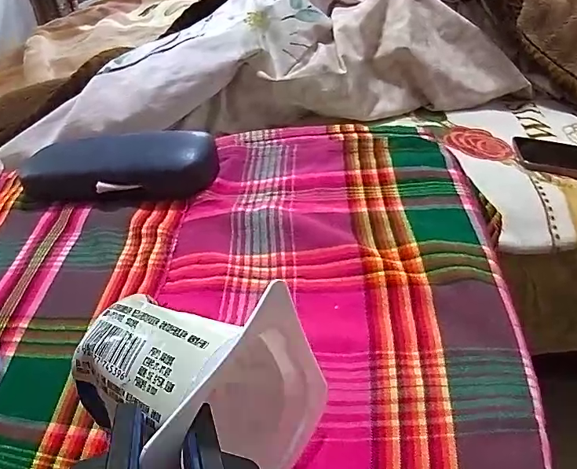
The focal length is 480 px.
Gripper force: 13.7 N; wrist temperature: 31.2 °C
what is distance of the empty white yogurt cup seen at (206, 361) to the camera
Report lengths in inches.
4
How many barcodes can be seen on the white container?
There is one barcode.
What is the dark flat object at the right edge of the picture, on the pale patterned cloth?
A mobile phone
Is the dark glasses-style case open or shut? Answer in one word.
Shut
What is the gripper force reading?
13.7 N
